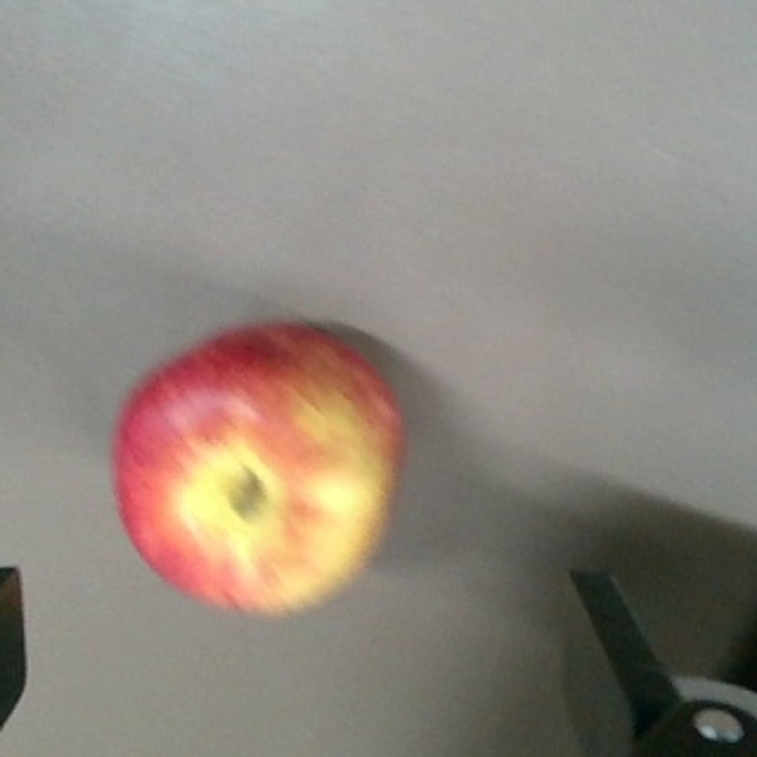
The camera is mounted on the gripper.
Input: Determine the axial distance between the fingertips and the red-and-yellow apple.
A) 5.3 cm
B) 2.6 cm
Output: A
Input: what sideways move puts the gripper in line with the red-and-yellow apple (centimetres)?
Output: left: 1.1 cm
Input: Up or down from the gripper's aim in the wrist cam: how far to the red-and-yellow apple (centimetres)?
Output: up: 1.3 cm
